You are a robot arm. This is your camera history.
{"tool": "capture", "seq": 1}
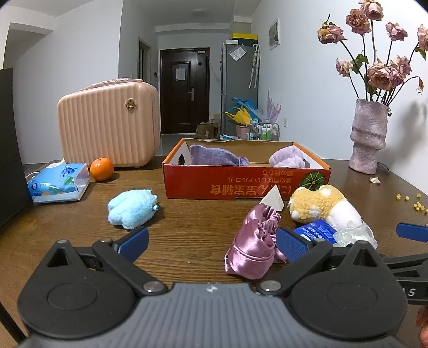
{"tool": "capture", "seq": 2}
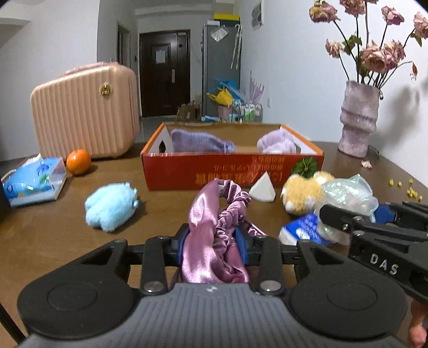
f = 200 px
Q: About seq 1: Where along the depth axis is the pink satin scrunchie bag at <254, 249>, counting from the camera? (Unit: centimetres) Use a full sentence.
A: The camera is separated from the pink satin scrunchie bag at <254, 249> by 18.6 cm.
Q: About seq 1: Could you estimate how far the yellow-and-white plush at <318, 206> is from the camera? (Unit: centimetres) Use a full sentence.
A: Seen from the camera, the yellow-and-white plush at <318, 206> lies at a depth of 27.9 cm.
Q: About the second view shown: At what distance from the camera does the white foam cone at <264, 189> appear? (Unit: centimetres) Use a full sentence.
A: The camera is separated from the white foam cone at <264, 189> by 31.9 cm.
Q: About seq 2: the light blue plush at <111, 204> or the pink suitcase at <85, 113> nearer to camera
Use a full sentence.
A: Looking at the light blue plush at <111, 204> and the pink suitcase at <85, 113>, what sits nearer the lens is the light blue plush.
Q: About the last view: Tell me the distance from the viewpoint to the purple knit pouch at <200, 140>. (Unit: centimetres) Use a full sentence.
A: The purple knit pouch at <200, 140> has a depth from the camera of 39.8 cm.
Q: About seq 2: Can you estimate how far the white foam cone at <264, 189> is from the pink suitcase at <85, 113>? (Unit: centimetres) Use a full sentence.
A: Taking depth into account, the pink suitcase at <85, 113> and the white foam cone at <264, 189> are 43.5 cm apart.
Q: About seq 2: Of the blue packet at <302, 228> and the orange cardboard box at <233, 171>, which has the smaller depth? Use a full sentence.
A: Of the orange cardboard box at <233, 171> and the blue packet at <302, 228>, the one nearer the lens is the blue packet.
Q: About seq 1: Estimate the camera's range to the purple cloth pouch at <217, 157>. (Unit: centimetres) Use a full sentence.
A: Measured from the camera, the purple cloth pouch at <217, 157> is 43.9 cm away.
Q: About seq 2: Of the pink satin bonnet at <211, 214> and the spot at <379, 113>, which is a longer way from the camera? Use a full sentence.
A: Between the spot at <379, 113> and the pink satin bonnet at <211, 214>, the one that lies farther from the camera is the spot at <379, 113>.
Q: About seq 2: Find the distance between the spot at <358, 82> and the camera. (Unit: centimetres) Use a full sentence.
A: The photo places the spot at <358, 82> at a depth of 43.4 cm.
